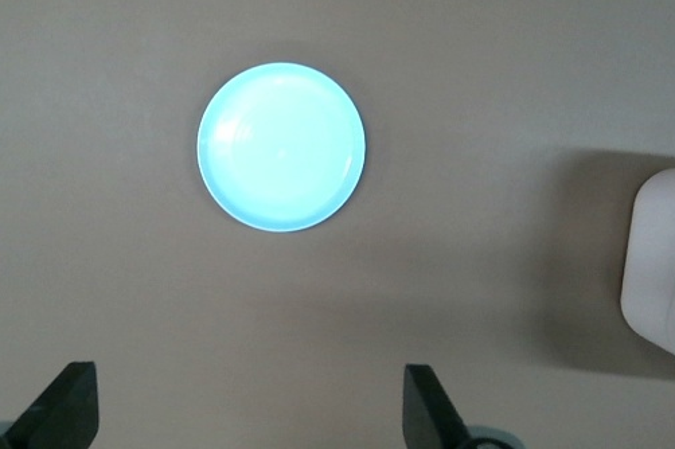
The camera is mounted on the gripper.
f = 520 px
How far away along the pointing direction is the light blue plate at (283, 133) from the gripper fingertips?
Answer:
433 mm
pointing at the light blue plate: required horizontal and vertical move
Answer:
right: 10 mm; up: 95 mm
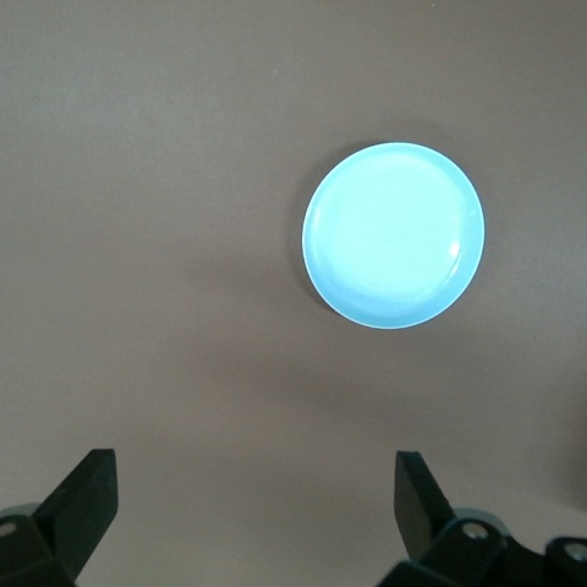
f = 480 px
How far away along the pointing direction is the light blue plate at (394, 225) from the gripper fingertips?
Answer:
332 mm
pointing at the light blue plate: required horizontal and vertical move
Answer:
right: 121 mm; up: 108 mm
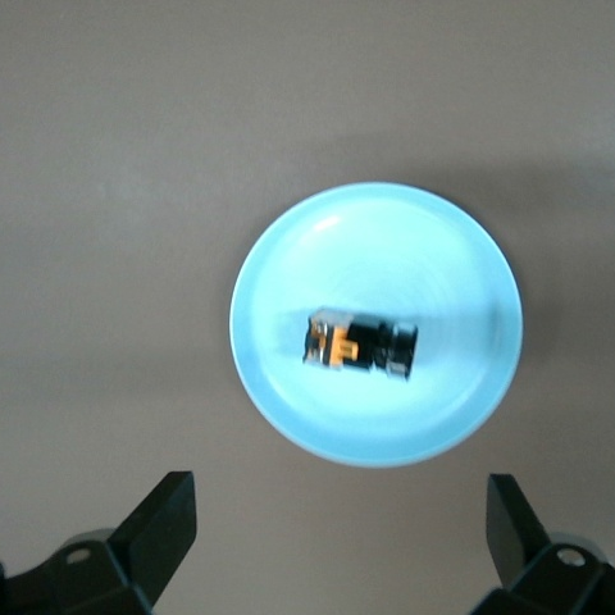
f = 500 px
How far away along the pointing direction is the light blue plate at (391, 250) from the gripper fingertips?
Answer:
157 mm
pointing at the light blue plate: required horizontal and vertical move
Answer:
right: 22 mm; up: 88 mm
